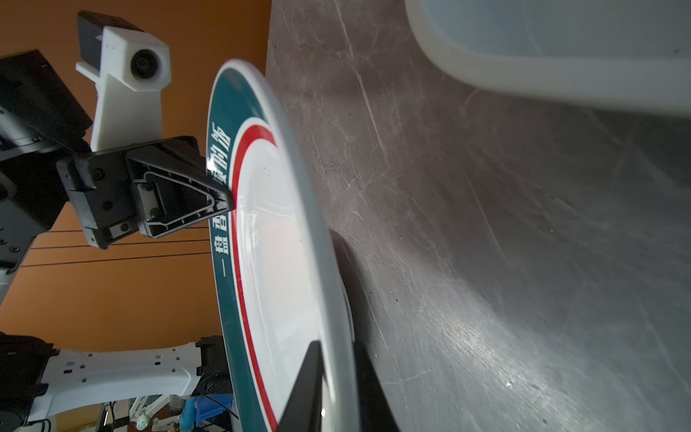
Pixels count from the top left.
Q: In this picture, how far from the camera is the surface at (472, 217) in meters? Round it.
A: 0.19
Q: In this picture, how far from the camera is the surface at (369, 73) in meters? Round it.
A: 0.28
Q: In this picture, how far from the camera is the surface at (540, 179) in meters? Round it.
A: 0.15
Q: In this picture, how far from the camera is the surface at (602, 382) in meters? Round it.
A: 0.14
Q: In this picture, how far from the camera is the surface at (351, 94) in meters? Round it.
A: 0.31
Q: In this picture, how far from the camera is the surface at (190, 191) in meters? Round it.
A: 0.20
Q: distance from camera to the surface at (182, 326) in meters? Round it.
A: 0.75
